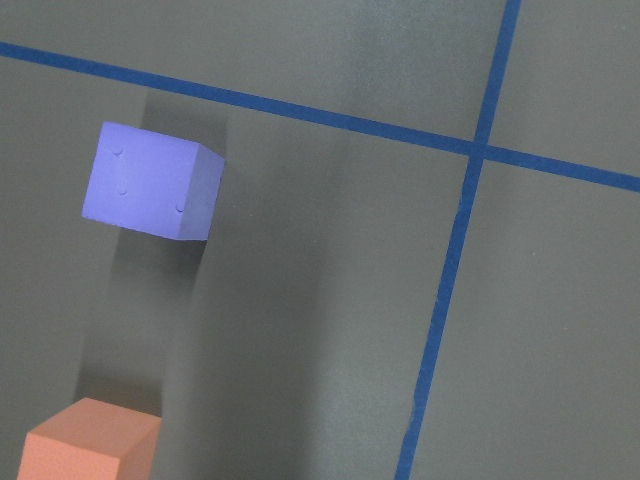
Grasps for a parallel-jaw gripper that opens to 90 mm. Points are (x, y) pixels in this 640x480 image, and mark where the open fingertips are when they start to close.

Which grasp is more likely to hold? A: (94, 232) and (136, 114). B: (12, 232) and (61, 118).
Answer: A

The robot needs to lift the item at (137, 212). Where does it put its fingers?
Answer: [[102, 224], [225, 170]]

